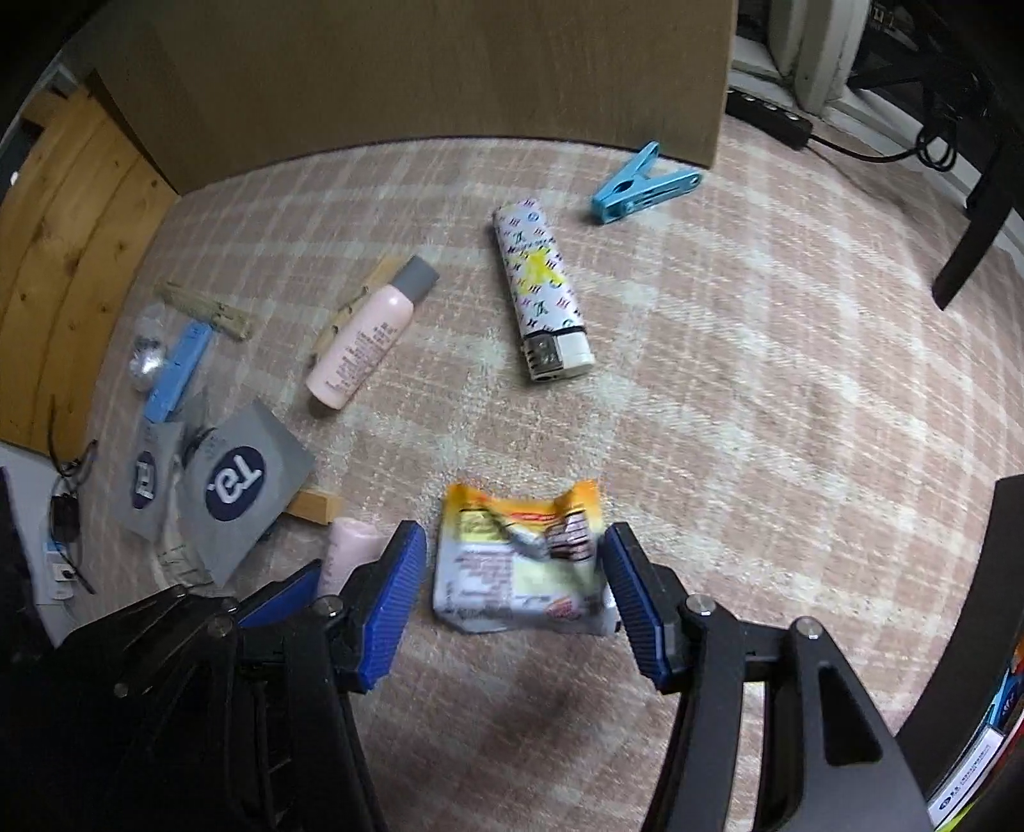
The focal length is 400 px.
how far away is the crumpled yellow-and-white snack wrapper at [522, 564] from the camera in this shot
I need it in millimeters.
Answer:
Roughly 127 mm from the viewpoint.
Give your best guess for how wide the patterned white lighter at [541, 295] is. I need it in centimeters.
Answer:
I'd put it at 2.3 cm.
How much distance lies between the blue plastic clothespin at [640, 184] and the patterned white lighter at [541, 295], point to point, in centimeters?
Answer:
~7.1 cm
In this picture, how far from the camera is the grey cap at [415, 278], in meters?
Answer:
Somewhere near 0.158 m.
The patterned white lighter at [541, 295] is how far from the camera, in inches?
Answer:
Around 5.6 in.
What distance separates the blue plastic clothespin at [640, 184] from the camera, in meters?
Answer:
It's roughly 0.140 m from the lens.
